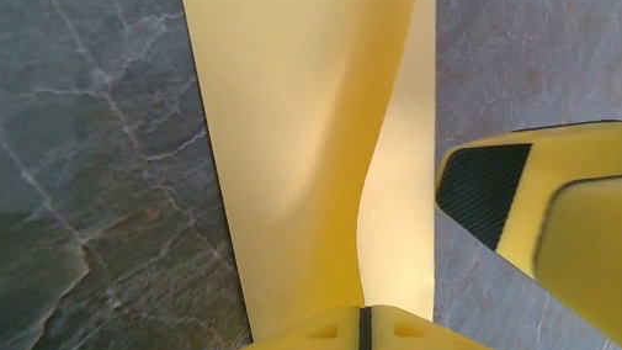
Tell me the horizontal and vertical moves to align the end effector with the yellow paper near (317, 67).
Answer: Left 11 millimeters and up 43 millimeters.
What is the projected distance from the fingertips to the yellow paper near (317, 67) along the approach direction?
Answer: Around 32 millimeters.
